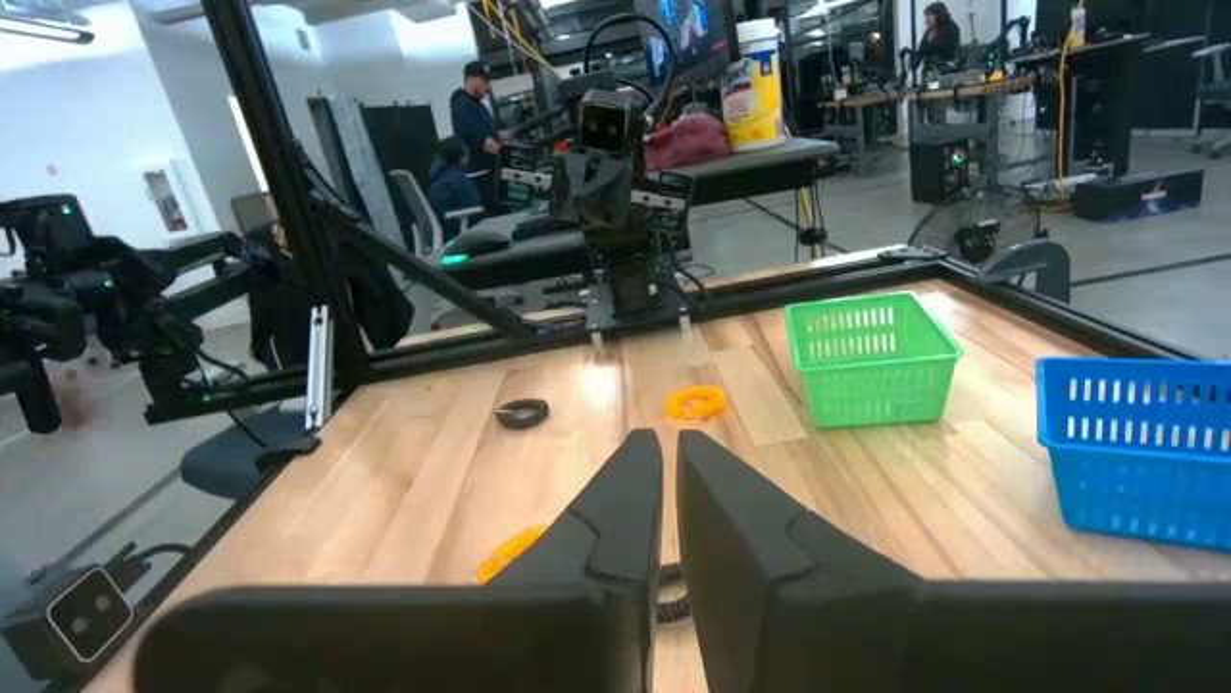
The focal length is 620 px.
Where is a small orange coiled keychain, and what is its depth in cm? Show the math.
Location: (695, 403)
Edge pixels: (666, 402), (726, 402)
Apparent size = 726 − 666 = 60 px
Physical size ≈ 5.4 cm
Distance = focal length × physical size ÷ apparent size = 620 × 5.4 ÷ 60 = 55.8 cm
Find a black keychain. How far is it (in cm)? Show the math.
Location: (520, 414)
Edge pixels: (497, 418), (549, 410)
Apparent size = √((549 − 497)² + (418 − 410)²) = 53 px
Physical size ≈ 4.9 cm
Distance = focal length × physical size ÷ apparent size = 620 × 4.9 ÷ 53 = 57.3 cm
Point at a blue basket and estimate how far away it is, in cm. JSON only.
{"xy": [1135, 414], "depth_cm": 37.2}
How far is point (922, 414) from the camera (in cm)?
45.1
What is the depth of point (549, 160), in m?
0.59
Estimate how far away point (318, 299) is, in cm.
74.3
